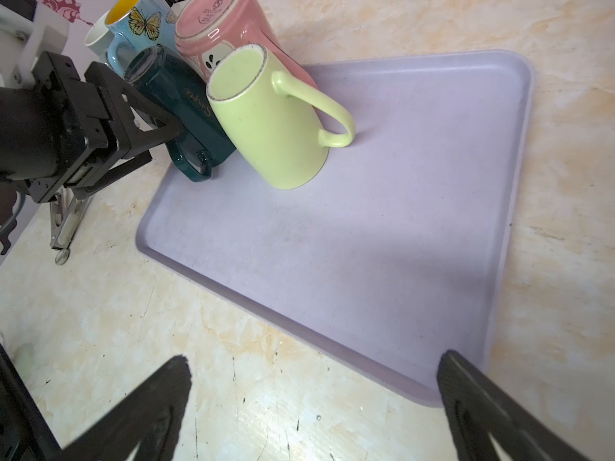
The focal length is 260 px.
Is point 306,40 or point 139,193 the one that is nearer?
point 306,40

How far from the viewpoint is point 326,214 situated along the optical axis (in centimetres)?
24.6

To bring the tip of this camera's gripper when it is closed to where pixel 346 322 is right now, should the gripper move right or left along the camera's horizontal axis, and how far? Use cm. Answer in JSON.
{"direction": "right", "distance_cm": 2.7}

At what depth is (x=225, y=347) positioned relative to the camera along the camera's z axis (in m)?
0.244

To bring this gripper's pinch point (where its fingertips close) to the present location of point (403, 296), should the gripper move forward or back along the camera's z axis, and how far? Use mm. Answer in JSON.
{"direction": "forward", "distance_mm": 98}

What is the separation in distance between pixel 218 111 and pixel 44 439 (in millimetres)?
382

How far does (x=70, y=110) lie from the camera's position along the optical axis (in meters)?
0.184

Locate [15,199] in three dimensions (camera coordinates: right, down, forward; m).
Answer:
(-0.611, -0.061, 0.554)

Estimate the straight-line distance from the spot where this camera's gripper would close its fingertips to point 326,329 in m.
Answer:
0.116

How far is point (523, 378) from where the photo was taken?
154mm

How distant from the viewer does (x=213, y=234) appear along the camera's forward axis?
11.70 inches

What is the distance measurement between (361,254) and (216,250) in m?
0.160

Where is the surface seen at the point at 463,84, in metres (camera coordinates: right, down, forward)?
(0.146, -0.128, 0.233)

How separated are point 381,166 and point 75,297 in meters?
0.432

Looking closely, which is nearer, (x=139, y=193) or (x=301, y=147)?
(x=301, y=147)

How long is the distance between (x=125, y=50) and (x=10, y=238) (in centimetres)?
48.4

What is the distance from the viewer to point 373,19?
0.320 m

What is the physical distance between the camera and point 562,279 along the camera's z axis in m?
0.162

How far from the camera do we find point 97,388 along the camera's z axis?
290mm

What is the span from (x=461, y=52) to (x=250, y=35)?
19.4 cm

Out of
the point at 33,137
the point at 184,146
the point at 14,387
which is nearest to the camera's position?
the point at 33,137

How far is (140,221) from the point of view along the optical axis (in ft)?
1.128

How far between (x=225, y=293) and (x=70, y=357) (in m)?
0.234

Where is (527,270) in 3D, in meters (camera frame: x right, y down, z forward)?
(0.148, 0.025, 0.170)

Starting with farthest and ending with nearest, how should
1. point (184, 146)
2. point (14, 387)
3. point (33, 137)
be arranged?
point (14, 387)
point (184, 146)
point (33, 137)

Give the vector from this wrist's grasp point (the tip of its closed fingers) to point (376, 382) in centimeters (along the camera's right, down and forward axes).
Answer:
(4.3, 4.6, 7.7)

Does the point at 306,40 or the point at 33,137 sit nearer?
the point at 33,137
